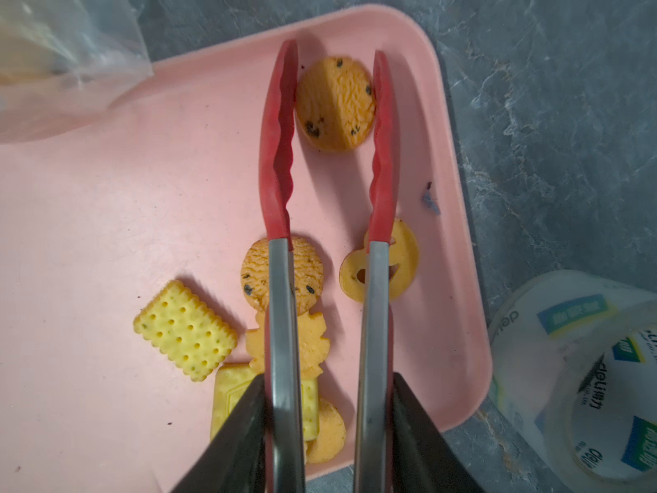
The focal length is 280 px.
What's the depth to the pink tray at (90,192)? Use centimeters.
Estimated at 13.9 centimeters.

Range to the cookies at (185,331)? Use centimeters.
14.7 centimeters, roughly.

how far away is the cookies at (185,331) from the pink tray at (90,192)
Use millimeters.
About 81 millimeters, straight-line.

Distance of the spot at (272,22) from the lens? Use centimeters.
The depth is 13.6 centimeters.

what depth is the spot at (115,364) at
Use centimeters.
Maybe 15.6 centimeters.

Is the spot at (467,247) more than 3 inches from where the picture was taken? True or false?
True

